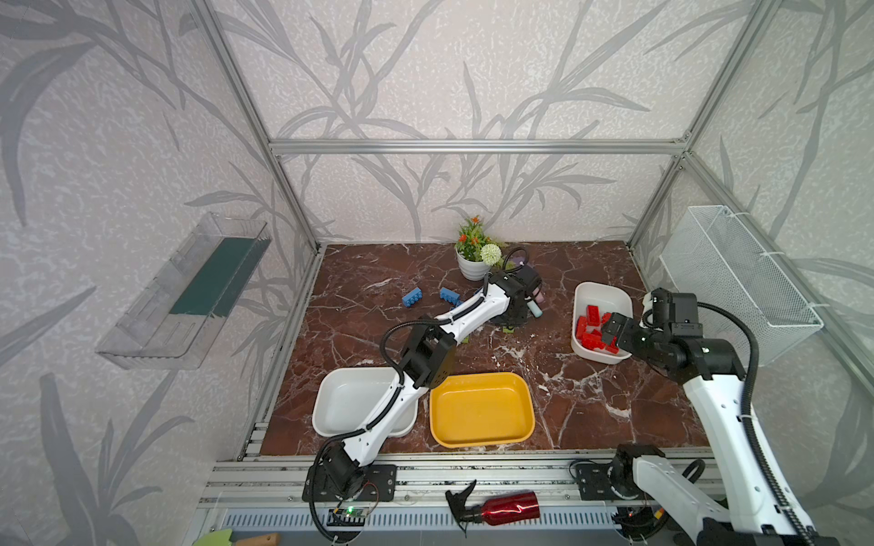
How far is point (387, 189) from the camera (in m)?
1.09
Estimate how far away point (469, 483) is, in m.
0.76
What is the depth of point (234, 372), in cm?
85.0
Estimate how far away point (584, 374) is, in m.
0.92
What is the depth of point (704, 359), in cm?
48.2
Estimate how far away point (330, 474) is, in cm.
66.0
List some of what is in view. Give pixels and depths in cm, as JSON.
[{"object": "red lego cluster brick", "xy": [582, 321], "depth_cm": 103.5}, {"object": "red lego in tray", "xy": [592, 317], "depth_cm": 100.4}, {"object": "aluminium base rail", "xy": [424, 482], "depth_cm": 76.4}, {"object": "potted flower plant", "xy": [475, 250], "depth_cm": 102.0}, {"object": "yellow tray", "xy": [478, 408], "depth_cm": 84.6}]
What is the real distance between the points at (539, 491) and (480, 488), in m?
0.13
